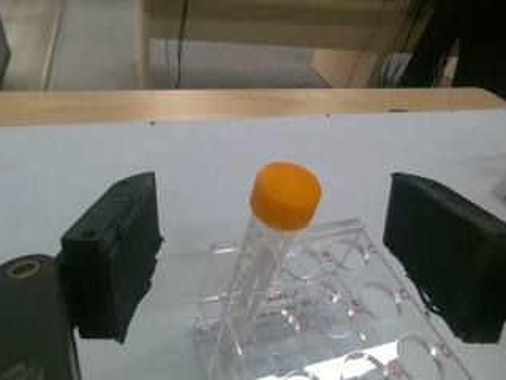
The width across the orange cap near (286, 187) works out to 0.019 m.
